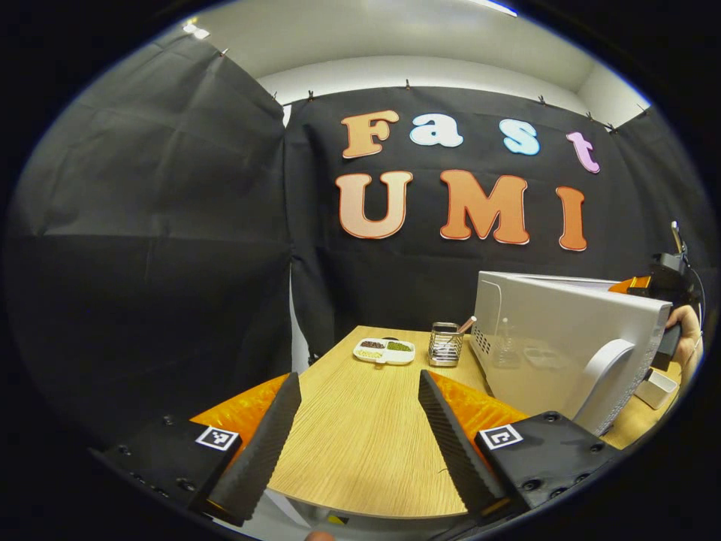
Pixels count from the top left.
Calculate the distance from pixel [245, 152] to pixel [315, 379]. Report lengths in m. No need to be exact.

0.93

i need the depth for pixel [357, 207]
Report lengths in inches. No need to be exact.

38

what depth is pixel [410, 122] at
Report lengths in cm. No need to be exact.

92

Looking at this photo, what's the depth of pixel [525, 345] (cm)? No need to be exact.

29

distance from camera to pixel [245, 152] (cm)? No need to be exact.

78

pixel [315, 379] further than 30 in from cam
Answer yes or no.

No.

